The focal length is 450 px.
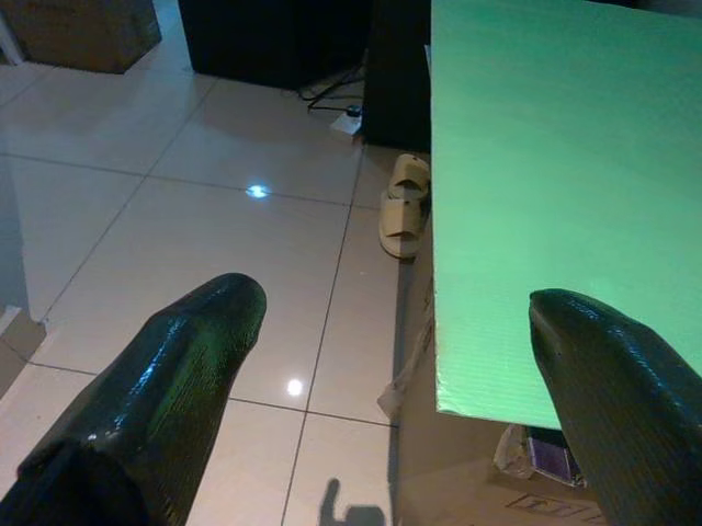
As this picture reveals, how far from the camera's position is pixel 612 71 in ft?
1.586

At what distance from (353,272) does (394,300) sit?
0.360 ft

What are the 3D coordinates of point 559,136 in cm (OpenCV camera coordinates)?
(17.9, -11.2, 38.3)

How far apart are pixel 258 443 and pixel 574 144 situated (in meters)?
0.654

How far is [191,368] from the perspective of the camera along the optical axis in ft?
0.228

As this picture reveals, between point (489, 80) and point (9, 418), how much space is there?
35.22 inches

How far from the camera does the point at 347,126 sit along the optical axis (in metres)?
1.255

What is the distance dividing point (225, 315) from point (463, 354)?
0.178 m

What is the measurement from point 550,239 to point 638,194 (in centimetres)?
10.6

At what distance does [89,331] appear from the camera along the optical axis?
33.21 inches

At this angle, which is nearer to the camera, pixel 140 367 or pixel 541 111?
pixel 140 367

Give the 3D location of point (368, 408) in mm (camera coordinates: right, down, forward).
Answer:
(24, 259, 798)

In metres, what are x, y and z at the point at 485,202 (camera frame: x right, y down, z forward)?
(0.094, -0.045, 0.317)

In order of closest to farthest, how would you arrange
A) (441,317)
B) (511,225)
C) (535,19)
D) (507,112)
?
(441,317) → (511,225) → (507,112) → (535,19)

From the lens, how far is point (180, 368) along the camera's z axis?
0.067m

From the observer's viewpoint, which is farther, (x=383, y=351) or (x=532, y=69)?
(x=383, y=351)

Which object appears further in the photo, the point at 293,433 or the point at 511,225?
the point at 293,433

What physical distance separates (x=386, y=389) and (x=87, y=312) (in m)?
0.603

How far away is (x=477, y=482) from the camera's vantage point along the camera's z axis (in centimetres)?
34.0

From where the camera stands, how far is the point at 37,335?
818 mm

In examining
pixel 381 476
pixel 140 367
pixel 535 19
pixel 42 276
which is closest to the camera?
pixel 140 367

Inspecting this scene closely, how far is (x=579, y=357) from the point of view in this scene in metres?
0.081

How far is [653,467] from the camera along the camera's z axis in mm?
62
